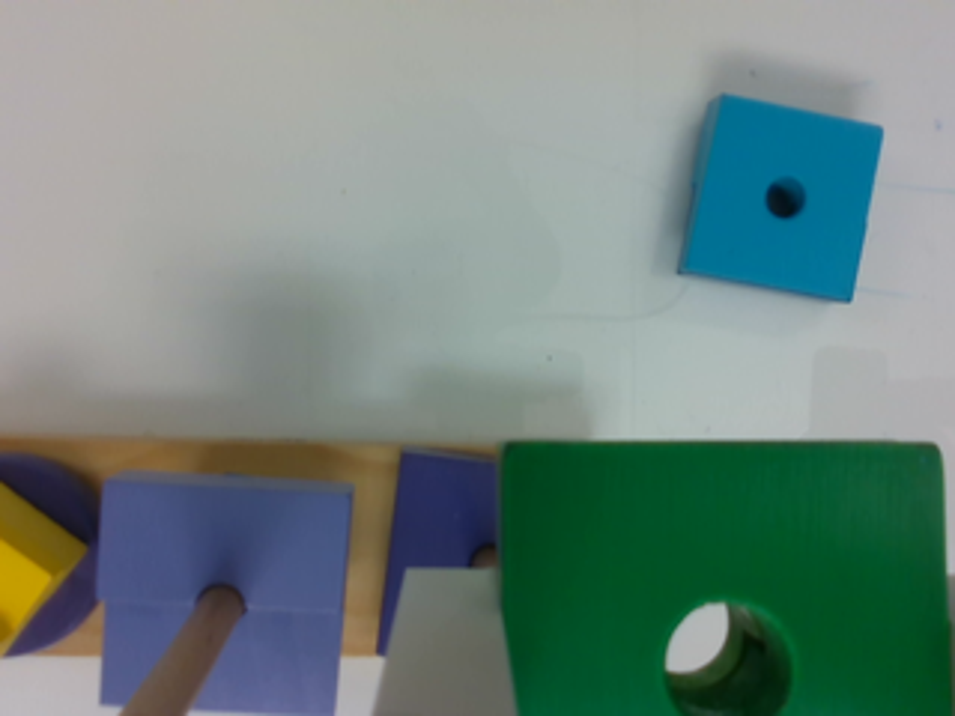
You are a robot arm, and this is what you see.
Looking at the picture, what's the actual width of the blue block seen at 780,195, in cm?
7.1

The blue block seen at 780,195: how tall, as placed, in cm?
2.6

